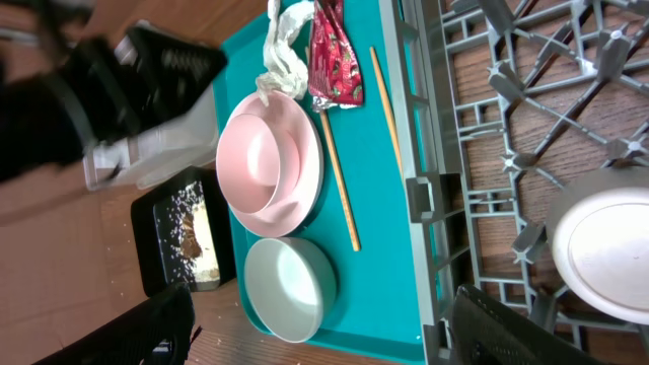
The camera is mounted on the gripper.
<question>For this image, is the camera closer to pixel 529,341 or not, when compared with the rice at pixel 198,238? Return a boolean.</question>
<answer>True</answer>
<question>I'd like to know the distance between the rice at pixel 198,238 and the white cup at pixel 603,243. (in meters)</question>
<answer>0.530 meters</answer>
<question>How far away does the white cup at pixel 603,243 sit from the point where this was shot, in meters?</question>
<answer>0.141 meters</answer>
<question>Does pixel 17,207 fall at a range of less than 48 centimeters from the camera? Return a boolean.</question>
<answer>False</answer>
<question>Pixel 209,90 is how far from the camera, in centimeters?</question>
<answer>49.9 centimeters</answer>
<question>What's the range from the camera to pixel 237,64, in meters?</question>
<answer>0.474 meters</answer>
